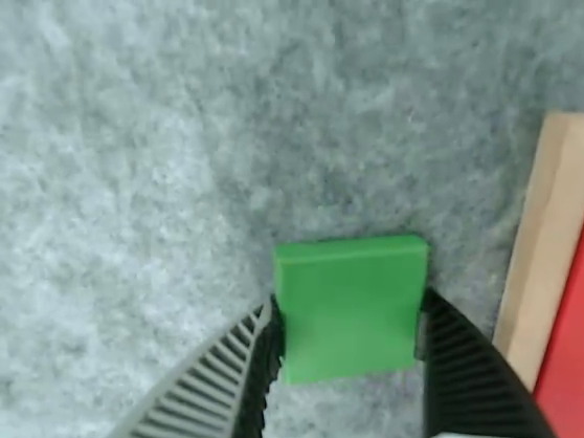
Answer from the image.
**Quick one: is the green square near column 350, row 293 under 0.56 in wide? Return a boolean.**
False

